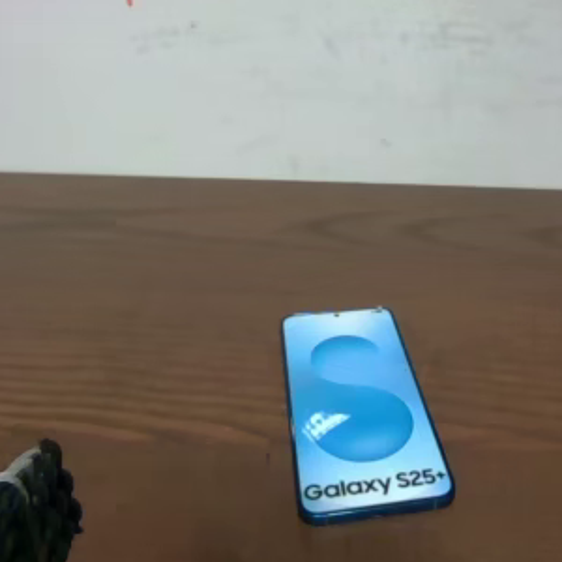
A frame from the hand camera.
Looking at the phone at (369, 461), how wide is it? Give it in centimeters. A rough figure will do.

About 7 cm

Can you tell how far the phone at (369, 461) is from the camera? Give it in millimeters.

About 300 mm

